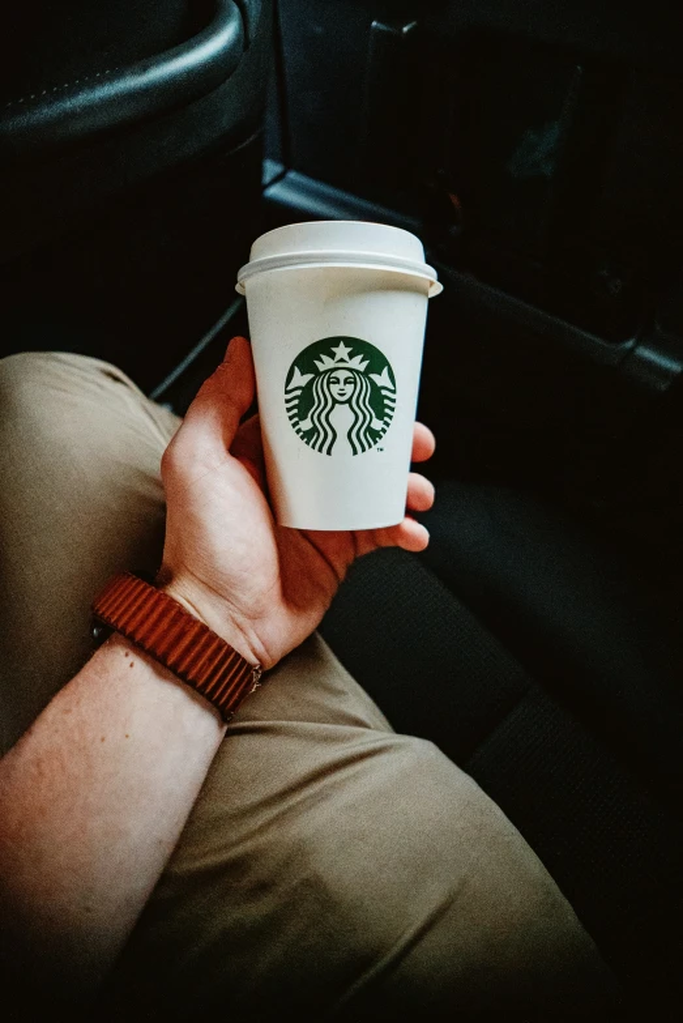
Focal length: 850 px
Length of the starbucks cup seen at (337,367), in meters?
0.141 m
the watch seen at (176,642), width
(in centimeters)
2.6 cm
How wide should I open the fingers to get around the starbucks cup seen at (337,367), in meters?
0.075 m
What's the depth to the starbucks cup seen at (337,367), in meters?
0.388 m
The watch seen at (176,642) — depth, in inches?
15.3 in
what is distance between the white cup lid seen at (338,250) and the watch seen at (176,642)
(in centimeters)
18.9 cm
